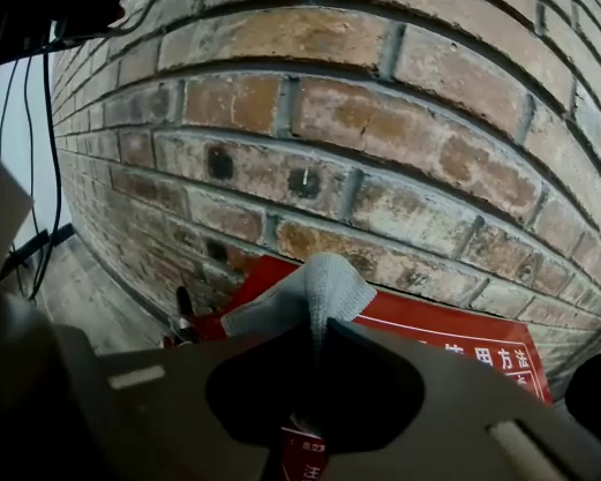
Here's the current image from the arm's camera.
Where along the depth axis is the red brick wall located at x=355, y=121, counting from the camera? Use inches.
4.2 inches
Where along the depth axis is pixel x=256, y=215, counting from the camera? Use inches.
6.9 inches
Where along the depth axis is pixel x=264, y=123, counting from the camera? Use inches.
5.0 inches
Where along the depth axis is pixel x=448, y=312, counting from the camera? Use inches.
5.1 inches
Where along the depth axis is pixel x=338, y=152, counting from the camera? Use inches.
4.8 inches
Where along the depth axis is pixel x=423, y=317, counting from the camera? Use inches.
4.9 inches
